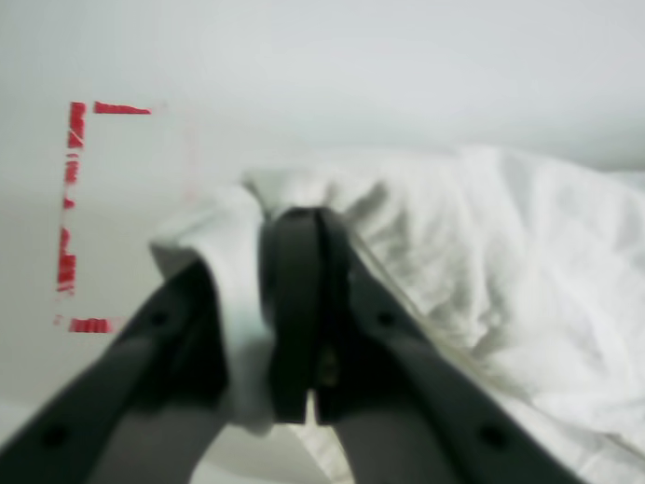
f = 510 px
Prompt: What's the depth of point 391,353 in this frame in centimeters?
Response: 7.9 centimetres

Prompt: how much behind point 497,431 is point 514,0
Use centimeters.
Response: 38.3 centimetres

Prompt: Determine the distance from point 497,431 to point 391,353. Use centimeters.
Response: 1.9 centimetres

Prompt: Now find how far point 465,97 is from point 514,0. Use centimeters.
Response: 11.5 centimetres

